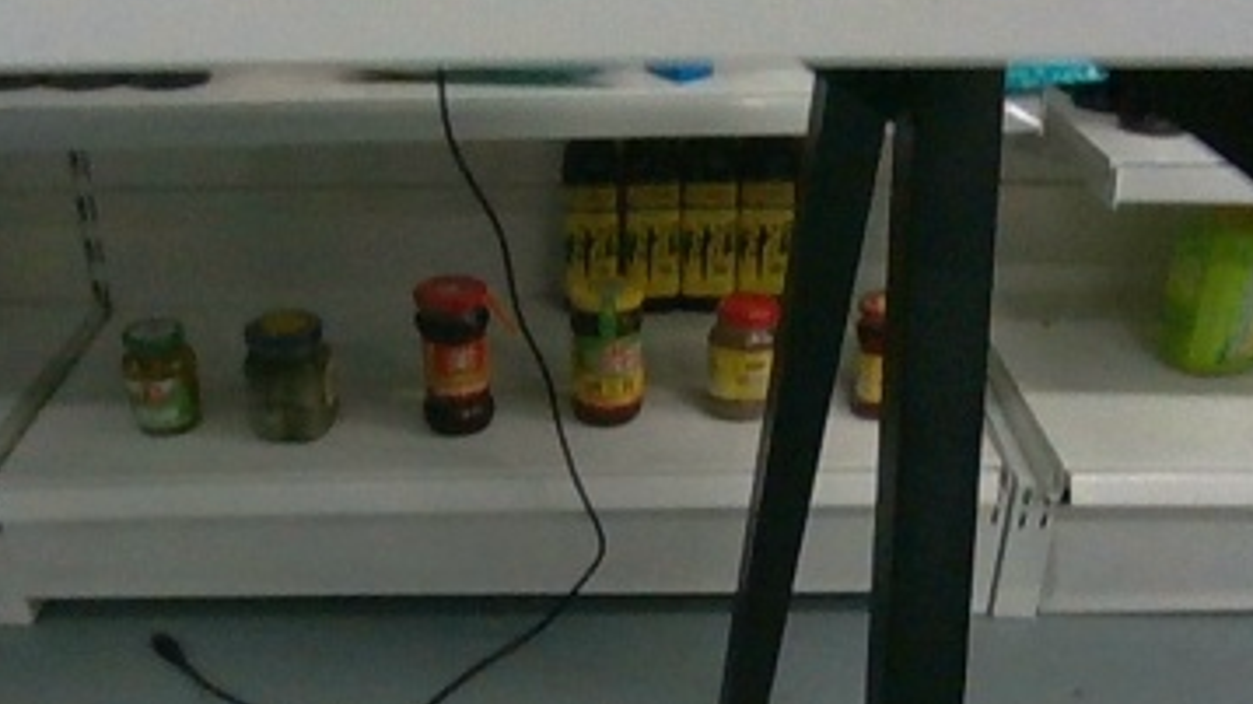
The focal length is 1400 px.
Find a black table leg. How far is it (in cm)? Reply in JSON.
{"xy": [950, 106], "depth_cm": 52.3}
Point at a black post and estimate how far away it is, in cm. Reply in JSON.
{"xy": [817, 257], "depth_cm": 85.0}
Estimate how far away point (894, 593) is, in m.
0.592
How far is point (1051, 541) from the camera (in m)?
1.291
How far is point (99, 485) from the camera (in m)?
1.252
